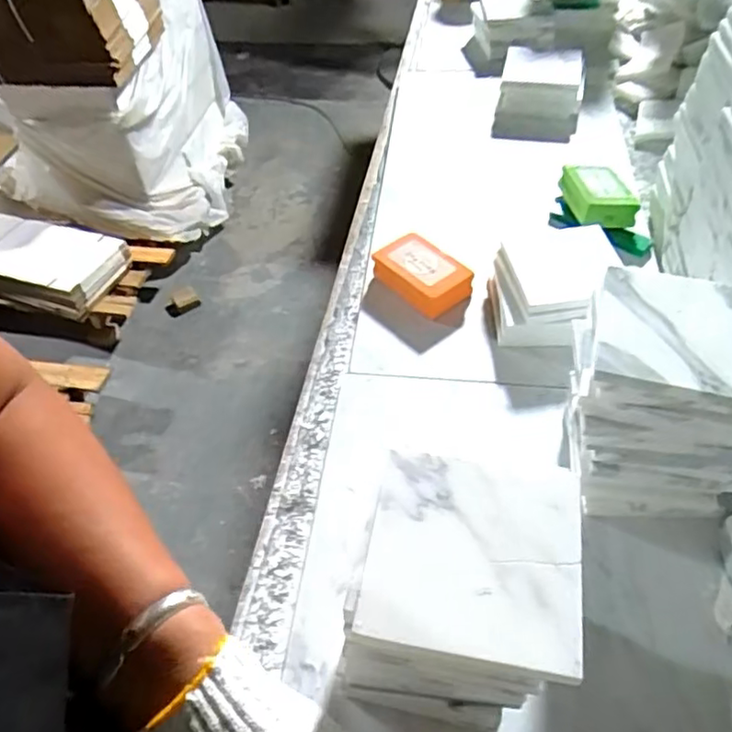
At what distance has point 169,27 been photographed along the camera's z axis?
1.306 metres

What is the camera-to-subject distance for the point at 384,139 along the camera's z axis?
2.650 feet

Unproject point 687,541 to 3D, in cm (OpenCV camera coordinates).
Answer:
(23.5, 12.8, 46.3)

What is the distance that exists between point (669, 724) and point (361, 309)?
414mm

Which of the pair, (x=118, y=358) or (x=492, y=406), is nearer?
(x=492, y=406)

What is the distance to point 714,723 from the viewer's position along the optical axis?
15.27 inches

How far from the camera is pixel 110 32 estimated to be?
1159 millimetres

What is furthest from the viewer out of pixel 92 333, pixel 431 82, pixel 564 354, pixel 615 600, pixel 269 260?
pixel 269 260

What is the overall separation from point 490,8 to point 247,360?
3.113ft

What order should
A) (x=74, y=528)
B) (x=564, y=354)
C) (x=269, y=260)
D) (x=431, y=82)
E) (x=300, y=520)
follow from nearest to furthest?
(x=74, y=528) → (x=300, y=520) → (x=564, y=354) → (x=431, y=82) → (x=269, y=260)

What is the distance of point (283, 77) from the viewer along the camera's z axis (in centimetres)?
172.5

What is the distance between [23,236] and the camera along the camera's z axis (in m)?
1.529

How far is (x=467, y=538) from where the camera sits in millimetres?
309

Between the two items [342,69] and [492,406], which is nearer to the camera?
[492,406]

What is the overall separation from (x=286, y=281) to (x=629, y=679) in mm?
1320

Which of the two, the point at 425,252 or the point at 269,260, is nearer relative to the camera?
the point at 425,252

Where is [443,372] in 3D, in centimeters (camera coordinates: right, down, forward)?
(7.0, 0.6, 57.2)

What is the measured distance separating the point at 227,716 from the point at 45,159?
1.466 meters

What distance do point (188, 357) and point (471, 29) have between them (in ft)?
3.221

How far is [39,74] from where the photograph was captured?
1.214 m

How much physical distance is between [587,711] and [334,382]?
1.057 feet

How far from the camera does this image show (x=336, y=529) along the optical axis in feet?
1.609

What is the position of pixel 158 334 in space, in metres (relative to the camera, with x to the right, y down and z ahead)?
(-0.512, -0.078, 1.566)
